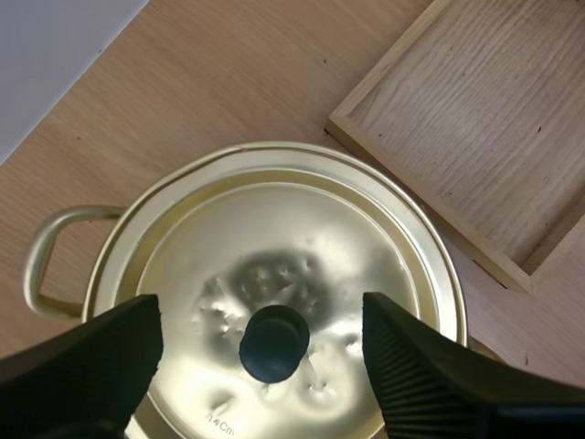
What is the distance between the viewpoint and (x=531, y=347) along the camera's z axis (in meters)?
0.23

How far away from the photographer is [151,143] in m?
0.23

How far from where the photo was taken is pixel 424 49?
22.8cm

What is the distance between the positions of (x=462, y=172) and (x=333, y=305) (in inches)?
5.19

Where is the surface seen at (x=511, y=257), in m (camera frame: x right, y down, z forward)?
(0.135, 0.025, 0.224)

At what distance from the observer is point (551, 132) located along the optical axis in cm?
22.7

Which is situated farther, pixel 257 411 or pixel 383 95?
pixel 383 95

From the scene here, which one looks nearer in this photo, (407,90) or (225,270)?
(225,270)

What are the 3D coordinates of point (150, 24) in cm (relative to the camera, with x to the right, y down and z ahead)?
(-10.0, -13.1, 23.8)

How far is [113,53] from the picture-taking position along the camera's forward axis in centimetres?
23.7

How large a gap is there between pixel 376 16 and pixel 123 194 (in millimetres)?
206

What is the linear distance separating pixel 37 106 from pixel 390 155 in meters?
0.23

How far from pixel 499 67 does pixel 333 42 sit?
10.9 centimetres

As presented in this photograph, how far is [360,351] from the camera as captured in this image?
6.22 inches

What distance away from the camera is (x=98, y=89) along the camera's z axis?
0.24m

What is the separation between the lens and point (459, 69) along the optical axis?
228mm

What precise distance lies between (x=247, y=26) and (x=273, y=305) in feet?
0.62

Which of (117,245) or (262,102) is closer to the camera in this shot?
(117,245)

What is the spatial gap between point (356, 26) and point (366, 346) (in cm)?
21.1

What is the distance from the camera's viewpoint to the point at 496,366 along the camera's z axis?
66 mm

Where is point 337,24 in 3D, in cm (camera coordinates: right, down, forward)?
(2.6, -13.1, 23.8)
